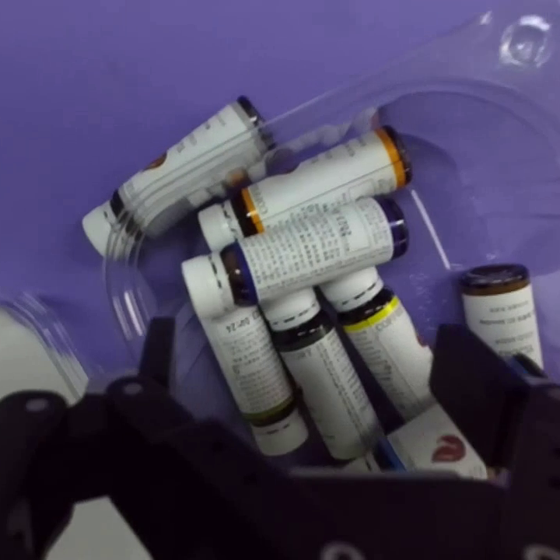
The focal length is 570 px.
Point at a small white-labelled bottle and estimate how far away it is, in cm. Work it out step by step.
Location: (305, 337)
Edge pixels: (299, 386), (350, 360)
Span in pixels = sqrt((350 - 299)**2 + (386 - 360)**2) = 57 px
Real span ~ 2.2 cm
Distance = focal length * real span / span in pixels = 570 * 2.2 / 57 = 22.0 cm
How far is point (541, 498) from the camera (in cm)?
8.2
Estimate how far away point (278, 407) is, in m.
0.23
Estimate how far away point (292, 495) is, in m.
0.08
